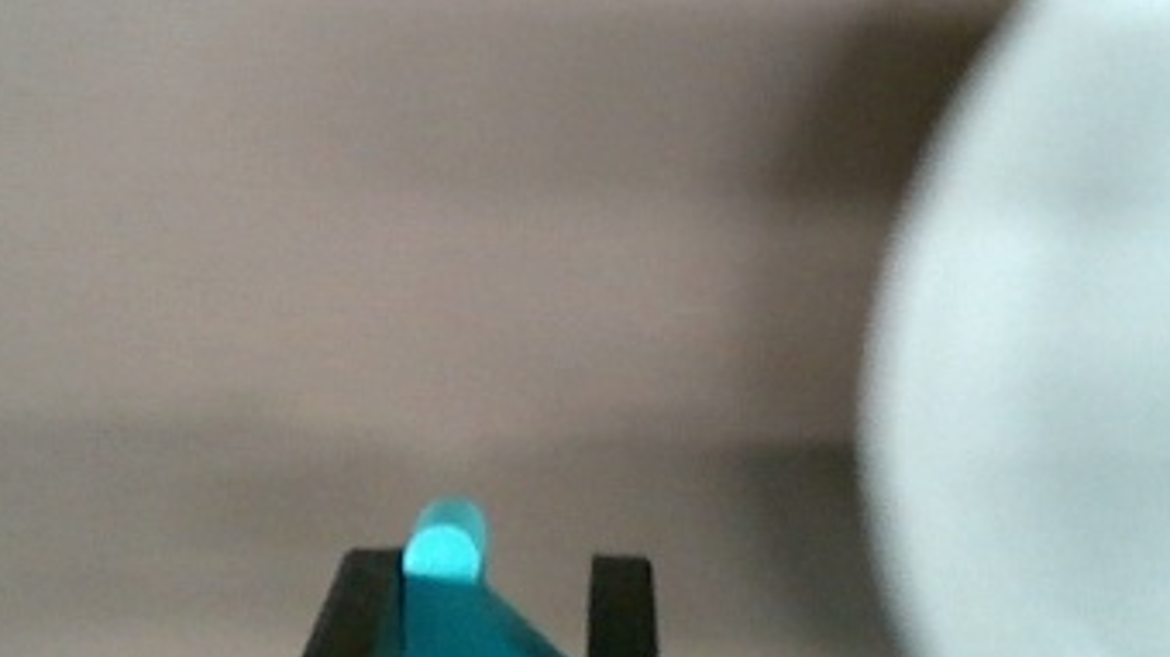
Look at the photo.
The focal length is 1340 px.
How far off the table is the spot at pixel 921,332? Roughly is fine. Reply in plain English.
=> The spot at pixel 921,332 is 0.02 metres above the table.
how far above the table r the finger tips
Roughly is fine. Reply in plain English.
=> The fingertips are 0.05 metres off the table.
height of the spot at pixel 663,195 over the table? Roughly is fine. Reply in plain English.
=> Relative to the table, the height of the spot at pixel 663,195 is 0.00 metres.
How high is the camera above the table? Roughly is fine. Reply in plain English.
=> The camera is 0.20 metres above the table.
